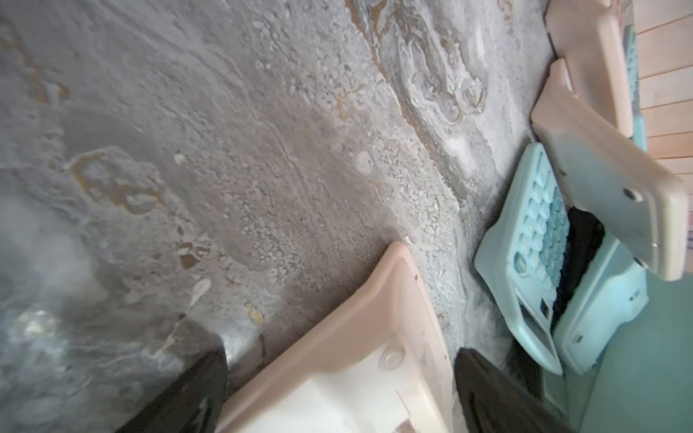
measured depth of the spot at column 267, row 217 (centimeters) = 10
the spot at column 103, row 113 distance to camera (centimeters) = 7
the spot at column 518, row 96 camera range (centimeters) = 18
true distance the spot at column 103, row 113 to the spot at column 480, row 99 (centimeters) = 19
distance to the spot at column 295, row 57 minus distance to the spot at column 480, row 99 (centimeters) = -7
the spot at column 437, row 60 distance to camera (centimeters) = 13
